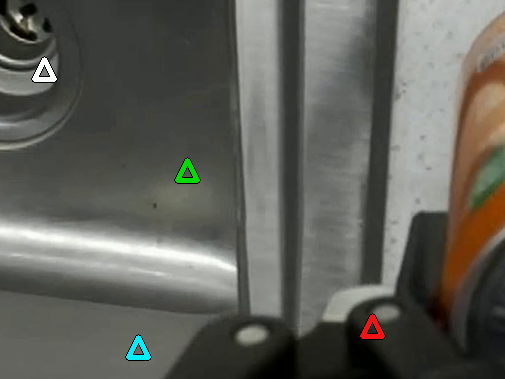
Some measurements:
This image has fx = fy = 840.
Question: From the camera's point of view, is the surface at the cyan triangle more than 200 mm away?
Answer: yes

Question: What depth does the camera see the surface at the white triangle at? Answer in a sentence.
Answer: Relative to the camera, the surface at the white triangle sits at a depth of 430 mm.

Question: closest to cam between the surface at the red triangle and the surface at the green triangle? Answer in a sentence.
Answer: Between the surface at the green triangle and the surface at the red triangle, the nearer to the camera turns out to be the surface at the red triangle.

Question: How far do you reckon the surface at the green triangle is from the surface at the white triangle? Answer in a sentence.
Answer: The vector from the surface at the green triangle to the surface at the white triangle has a length of 84 mm.

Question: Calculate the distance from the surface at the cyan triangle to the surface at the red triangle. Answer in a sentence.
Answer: A string stretched from the surface at the cyan triangle to the surface at the red triangle would measure 300 mm.

